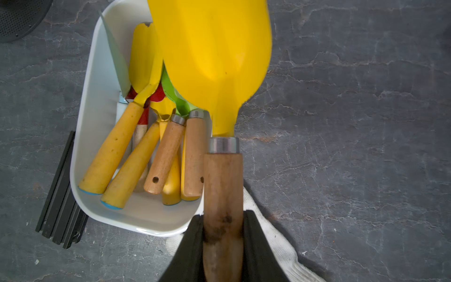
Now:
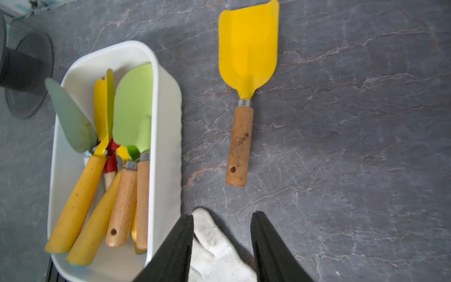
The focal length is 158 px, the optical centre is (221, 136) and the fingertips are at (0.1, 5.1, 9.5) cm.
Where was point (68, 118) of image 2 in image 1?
[116, 55]
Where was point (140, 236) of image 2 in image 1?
[191, 185]
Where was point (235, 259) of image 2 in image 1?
[259, 215]
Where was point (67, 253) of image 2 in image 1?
[101, 195]
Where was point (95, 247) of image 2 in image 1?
[130, 193]
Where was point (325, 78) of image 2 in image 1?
[354, 82]
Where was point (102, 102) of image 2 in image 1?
[142, 50]
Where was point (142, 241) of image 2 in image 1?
[193, 189]
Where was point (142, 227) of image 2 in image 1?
[193, 177]
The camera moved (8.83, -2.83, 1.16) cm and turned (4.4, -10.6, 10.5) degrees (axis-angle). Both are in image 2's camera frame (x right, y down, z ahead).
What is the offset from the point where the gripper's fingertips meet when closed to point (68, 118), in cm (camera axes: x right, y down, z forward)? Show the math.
Same point in image 1: (116, 55)
Lens distortion: small
Corrected for the turn = (116, 55) rotated by (-4.4, 10.6, -10.5) degrees = (146, 92)
Shift in x = 146 - 68 = 78 px
Pixels from centre = 146 - 221 = -75 px
Depth = (focal length · move right - pixels from centre · move ahead) / shift = (158 · 8.83 - (-75) · 1.16) / 78 = (1395.14 - (-87)) / 78 = 1482.14 / 78 = 19.0 cm
Right of the camera ≈ -18.6 cm
Down from the camera ≈ -2.0 cm
From the fingertips = (right, down, depth) - fingertips = (-18.6, -2.0, 19.0) - (0.1, 5.1, 9.5) = (-18.7, -7.1, 9.5) cm
Would the fingertips close on that exact spot? no
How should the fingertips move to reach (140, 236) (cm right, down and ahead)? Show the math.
Same point in image 1: (191, 185)
Lens distortion: small
Corrected for the turn = (191, 185) rotated by (-4.4, 10.6, -10.5) degrees = (231, 200)
Shift in x = 231 - 140 = 91 px
Pixels from centre = 231 - 221 = 10 px
Depth = (focal length · move right - pixels from centre · move ahead) / shift = (158 · 8.83 - 10 · 1.16) / 91 = (1395.14 - 11.6) / 91 = 1383.54 / 91 = 15.2 cm
Right of the camera ≈ -7.8 cm
Down from the camera ≈ 9.0 cm
From the fingertips = (right, down, depth) - fingertips = (-7.8, 9.0, 15.2) - (0.1, 5.1, 9.5) = (-7.9, 3.9, 5.7) cm
Would the fingertips close on that exact spot? no
